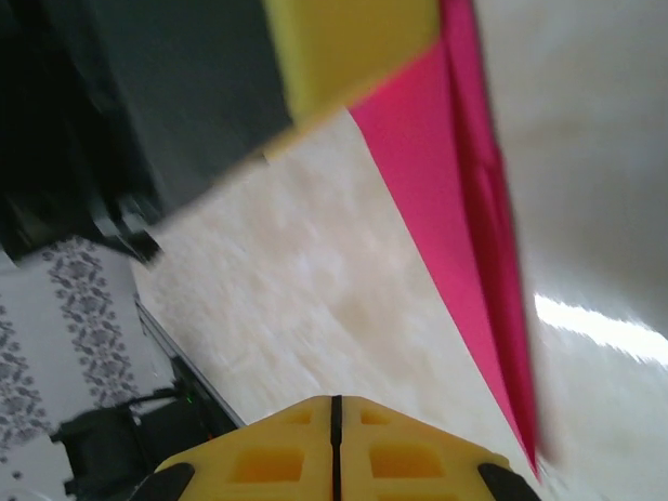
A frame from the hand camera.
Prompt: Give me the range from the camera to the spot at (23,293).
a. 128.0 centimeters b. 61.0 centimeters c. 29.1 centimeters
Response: b.

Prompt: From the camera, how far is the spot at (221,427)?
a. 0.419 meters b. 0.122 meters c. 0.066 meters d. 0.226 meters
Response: a.

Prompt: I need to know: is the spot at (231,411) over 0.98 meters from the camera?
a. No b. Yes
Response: a.

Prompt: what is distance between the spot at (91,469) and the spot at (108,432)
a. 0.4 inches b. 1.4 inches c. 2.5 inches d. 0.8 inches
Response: b.

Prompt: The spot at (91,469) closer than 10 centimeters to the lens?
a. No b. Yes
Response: a.

